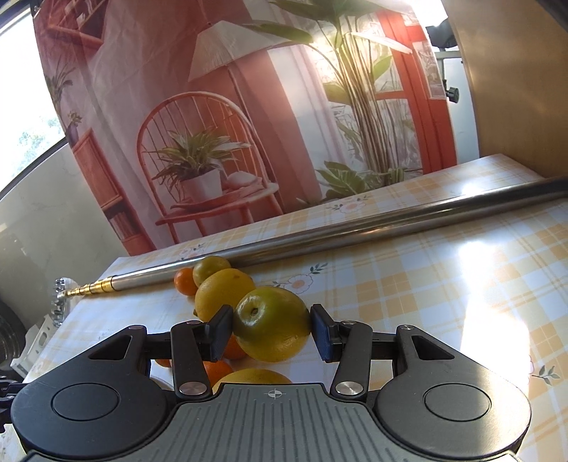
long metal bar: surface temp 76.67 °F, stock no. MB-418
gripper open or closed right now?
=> It's closed around a round yellow-green fruit.
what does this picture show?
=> A black two-jaw gripper holds a yellow-green fruit above a table with more fruit, in front of a backdrop with a red chair and leafy plants.
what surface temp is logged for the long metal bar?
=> The long metal bar's surface temp is logged as 76.67 °F.
please estimate depth for pixel column 212, row 133
Give it in centimeters. Return JSON.
=> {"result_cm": 66.8}
Estimate how far from the lens the yellow-green round citrus @ column 272, row 323 is. Give it in centimeters. Return JSON.
=> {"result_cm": 12.2}
how far between the yellow-green round citrus @ column 272, row 323 and pixel column 314, row 143
Give it in centimeters. Return JSON.
=> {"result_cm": 59.9}
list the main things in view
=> black gripper, yellow and orange fruit, checked tablecloth, red chair, plants
Depth estimate for pixel column 203, row 161, please. Give it in centimeters. Return JSON.
=> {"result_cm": 72.4}
